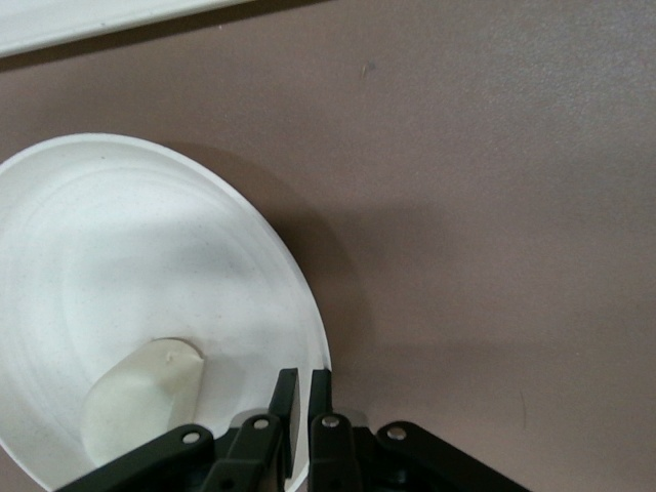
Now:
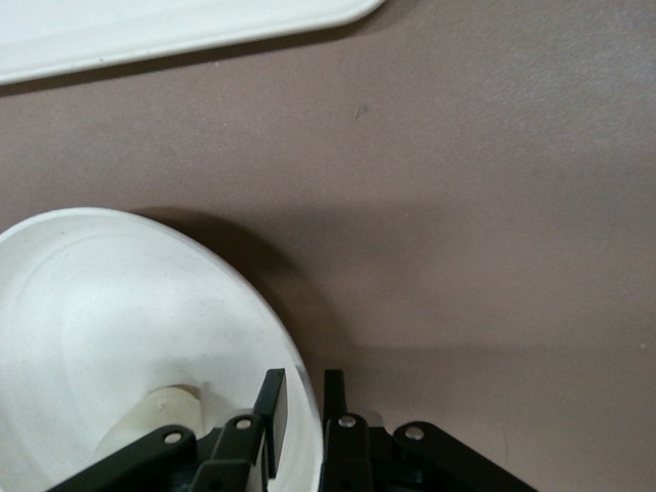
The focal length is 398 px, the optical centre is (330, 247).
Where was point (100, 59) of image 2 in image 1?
[106, 23]
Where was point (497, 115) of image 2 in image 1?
[505, 67]
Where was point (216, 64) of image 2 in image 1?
[222, 26]
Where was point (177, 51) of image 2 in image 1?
[184, 13]
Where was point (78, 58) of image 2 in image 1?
[83, 24]
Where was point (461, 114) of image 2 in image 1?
[469, 67]
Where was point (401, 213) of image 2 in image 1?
[410, 171]
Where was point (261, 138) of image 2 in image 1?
[269, 100]
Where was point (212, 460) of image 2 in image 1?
on the gripper
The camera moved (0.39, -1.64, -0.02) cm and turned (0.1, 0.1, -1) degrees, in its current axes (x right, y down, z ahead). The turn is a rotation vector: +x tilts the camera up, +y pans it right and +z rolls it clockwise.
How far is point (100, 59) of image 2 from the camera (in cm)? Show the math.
Match in image 1: (106, 23)
Lens distortion: small
Corrected for the turn = (106, 23) rotated by (-0.1, -0.1, 1) degrees = (109, 20)
Parallax in y = 20 - 59 = -39 px
Pixels from centre = 20 - 247 = -227 px
Depth = (focal length · move down - pixels from centre · move ahead) / parallax = (398 · (-1.64) - (-227) · (-0.02)) / (-39) = (-652.72 - 4.54) / (-39) = -657.26 / (-39) = 16.9 cm
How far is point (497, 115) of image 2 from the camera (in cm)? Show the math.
Match in image 1: (505, 67)
Lens distortion: small
Corrected for the turn = (505, 67) rotated by (-0.1, -0.1, 1) degrees = (507, 71)
Parallax in y = 71 - 115 = -44 px
Pixels from centre = 71 - 247 = -176 px
Depth = (focal length · move down - pixels from centre · move ahead) / parallax = (398 · (-1.64) - (-176) · (-0.02)) / (-44) = (-652.72 - 3.52) / (-44) = -656.24 / (-44) = 14.9 cm
